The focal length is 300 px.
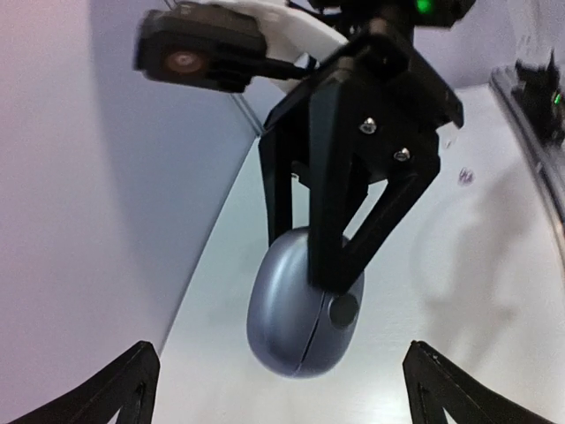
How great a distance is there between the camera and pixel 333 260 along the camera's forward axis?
0.332ft

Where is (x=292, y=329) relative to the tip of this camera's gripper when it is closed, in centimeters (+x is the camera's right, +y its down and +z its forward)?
(0.4, -1.1, 0.5)

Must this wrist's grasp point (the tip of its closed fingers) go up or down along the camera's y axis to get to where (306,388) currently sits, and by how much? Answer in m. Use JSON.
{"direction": "down", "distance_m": 0.204}

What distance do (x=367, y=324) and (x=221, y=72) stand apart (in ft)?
1.271

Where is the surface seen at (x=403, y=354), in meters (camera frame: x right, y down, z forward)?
(0.163, 0.194, 0.342)

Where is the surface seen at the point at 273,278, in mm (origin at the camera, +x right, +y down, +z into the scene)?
(-2, 24, 102)

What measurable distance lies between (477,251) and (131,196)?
0.617 meters

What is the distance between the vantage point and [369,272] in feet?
1.476

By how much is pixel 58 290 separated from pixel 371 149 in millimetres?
511

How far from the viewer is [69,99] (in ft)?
1.427

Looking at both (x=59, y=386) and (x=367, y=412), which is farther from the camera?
(x=59, y=386)

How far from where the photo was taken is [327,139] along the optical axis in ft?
0.331

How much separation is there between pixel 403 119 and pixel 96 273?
1.753ft

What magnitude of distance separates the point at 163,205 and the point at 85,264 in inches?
8.71

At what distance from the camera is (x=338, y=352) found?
0.107m

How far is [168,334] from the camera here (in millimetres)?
567

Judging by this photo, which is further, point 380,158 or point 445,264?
point 445,264

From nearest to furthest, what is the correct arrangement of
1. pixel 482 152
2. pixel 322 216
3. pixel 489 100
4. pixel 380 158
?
pixel 322 216
pixel 380 158
pixel 482 152
pixel 489 100

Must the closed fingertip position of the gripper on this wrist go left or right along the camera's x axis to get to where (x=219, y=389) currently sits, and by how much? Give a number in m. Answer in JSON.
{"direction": "left", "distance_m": 0.102}

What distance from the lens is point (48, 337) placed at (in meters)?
0.352

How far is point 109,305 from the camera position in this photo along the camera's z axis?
466 millimetres

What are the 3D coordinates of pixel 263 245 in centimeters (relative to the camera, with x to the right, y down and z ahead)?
(-3.4, 7.5, 60.4)

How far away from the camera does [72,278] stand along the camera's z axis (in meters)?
0.416

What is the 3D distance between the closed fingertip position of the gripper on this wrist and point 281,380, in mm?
369

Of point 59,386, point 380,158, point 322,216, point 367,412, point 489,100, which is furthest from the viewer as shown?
point 489,100

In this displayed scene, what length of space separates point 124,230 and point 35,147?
233 millimetres

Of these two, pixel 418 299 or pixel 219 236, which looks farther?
pixel 219 236
